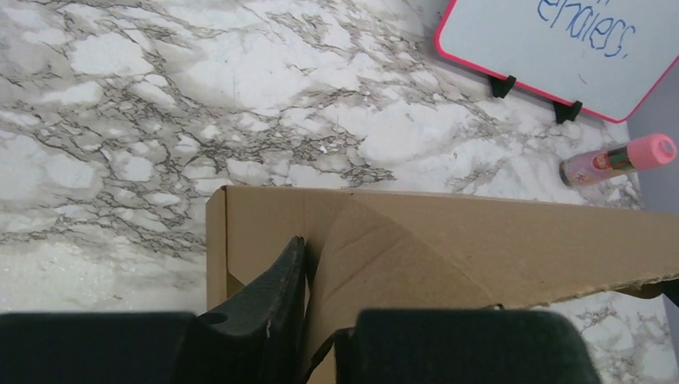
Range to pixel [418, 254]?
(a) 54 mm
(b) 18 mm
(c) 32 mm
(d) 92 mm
d
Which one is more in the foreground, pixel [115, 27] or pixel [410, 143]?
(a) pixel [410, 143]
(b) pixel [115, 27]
b
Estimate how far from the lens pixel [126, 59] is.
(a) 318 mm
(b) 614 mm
a
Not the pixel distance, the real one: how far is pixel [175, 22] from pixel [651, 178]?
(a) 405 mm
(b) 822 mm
b
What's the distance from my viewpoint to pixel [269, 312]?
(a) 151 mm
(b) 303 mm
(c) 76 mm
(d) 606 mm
c
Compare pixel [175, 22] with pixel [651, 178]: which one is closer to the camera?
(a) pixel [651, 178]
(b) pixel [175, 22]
b
